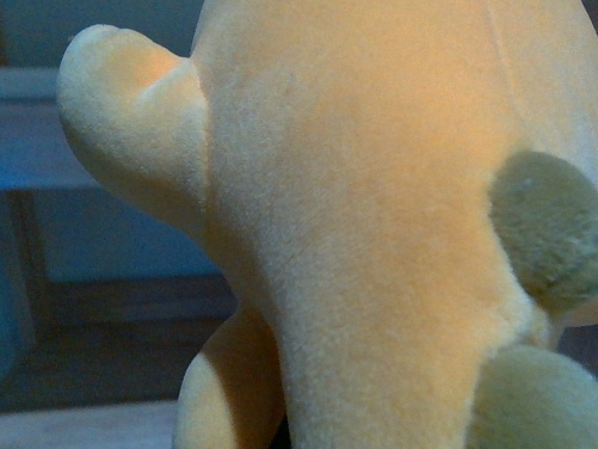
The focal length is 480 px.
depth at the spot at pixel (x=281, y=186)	7.8 cm
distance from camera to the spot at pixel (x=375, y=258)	6.4 cm
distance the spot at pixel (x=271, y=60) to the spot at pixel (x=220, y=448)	8.0 cm
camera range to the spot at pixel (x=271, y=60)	8.9 cm
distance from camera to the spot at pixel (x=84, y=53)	11.1 cm
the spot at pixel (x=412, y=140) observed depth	6.9 cm
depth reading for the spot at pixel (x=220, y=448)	10.0 cm
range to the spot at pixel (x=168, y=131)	9.9 cm
